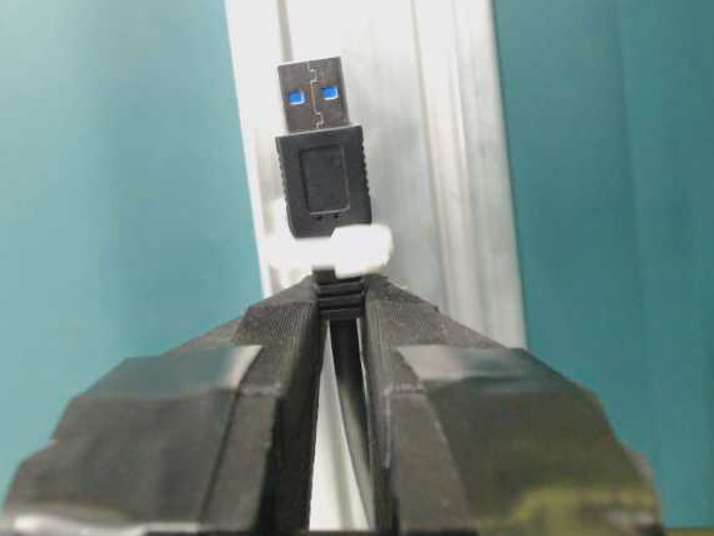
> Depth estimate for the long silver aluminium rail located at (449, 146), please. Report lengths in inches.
8.0 inches
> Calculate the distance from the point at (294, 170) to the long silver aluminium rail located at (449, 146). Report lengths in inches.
2.6 inches
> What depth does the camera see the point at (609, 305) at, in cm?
22.5 centimetres
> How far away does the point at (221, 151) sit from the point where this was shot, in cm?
20.7 centimetres
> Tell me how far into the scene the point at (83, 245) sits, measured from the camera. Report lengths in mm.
205 millimetres
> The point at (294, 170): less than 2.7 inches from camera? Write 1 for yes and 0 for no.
0
